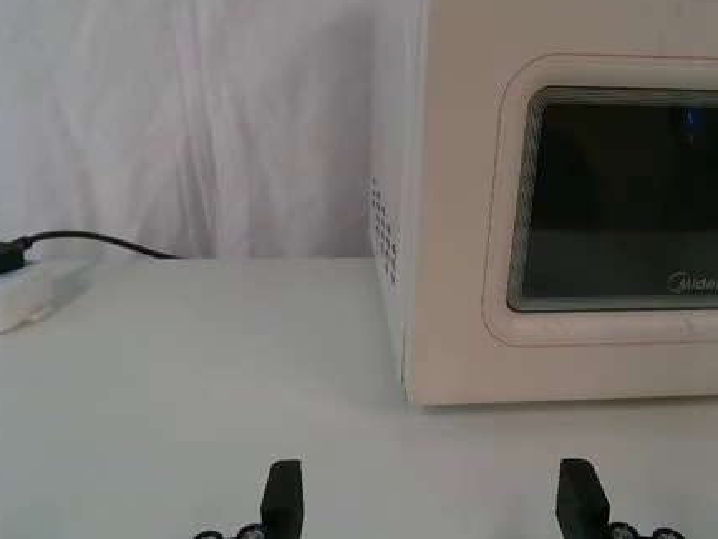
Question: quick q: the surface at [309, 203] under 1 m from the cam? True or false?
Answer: true

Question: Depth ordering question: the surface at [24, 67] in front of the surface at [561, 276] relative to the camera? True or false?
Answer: false

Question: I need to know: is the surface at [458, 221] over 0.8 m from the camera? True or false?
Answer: false

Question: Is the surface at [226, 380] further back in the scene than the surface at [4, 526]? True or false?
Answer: true

